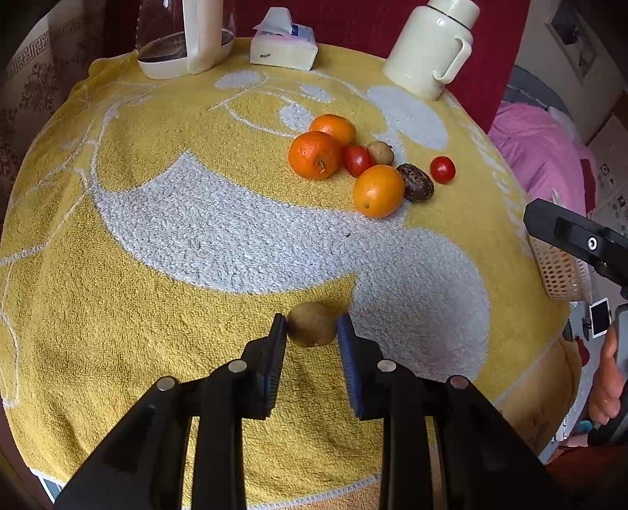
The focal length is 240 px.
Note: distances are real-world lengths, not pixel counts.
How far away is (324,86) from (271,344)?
30.7 centimetres

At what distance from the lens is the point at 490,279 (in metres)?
0.198

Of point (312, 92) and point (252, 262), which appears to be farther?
point (312, 92)

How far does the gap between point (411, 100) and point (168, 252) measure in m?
0.405

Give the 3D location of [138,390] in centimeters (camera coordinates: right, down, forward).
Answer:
(-10.0, 7.6, 9.7)

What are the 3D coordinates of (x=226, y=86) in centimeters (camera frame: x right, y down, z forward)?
(-9.9, -20.3, 21.7)

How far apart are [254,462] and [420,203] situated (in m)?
0.243

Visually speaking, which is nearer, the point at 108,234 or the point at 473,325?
the point at 108,234

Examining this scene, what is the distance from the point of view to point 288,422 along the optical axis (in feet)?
0.366

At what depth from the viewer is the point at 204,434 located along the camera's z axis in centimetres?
4.8

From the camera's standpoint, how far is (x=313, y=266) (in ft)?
0.521

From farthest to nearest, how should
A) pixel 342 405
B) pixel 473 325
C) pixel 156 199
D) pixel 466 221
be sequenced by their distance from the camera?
pixel 466 221
pixel 473 325
pixel 156 199
pixel 342 405

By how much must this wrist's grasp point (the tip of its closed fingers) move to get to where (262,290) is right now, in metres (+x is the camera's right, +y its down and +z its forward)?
(-0.030, -0.016, 0.013)

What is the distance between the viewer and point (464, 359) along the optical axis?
6.08 inches

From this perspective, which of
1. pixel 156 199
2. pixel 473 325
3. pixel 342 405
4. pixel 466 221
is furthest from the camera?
pixel 466 221

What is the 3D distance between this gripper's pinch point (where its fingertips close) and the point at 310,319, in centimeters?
0.9

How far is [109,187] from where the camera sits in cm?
13.8

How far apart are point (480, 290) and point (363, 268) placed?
0.129 meters

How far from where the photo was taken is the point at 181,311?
126mm

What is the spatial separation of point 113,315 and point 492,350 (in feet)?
0.978

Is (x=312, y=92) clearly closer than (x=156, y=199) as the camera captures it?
No

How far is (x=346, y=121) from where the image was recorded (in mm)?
186

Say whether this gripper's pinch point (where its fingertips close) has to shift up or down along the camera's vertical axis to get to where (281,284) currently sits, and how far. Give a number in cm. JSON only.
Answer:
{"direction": "up", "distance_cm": 1.9}

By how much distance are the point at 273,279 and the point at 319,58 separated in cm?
39.2

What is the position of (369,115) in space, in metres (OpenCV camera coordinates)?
(0.070, -0.174, 0.249)

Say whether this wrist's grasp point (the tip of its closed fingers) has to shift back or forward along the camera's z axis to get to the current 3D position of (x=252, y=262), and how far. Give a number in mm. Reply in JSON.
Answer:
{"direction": "forward", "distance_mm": 19}

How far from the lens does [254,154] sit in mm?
185
